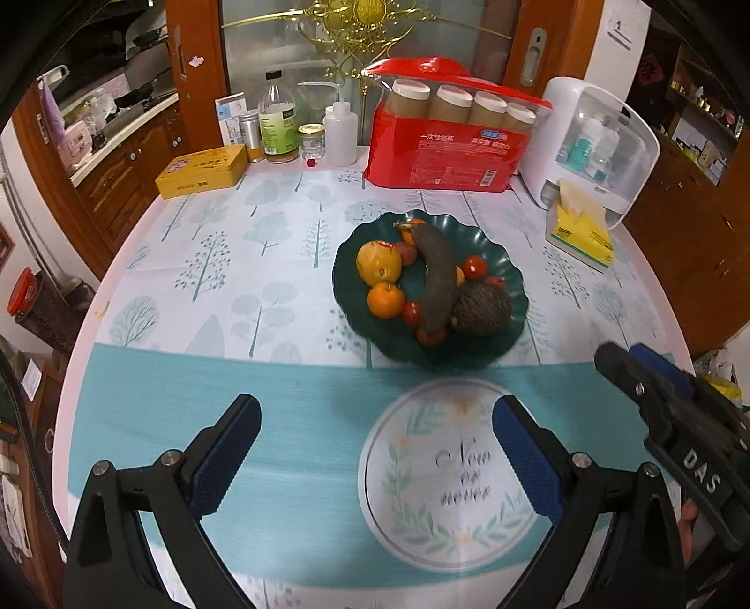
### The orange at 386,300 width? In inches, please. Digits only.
1.6

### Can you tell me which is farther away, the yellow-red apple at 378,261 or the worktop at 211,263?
worktop

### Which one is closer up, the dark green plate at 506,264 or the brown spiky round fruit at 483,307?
brown spiky round fruit

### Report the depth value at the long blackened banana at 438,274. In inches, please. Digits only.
11.5

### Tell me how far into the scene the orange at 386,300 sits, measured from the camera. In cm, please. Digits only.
30.0

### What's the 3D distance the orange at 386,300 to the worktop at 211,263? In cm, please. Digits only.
25.4

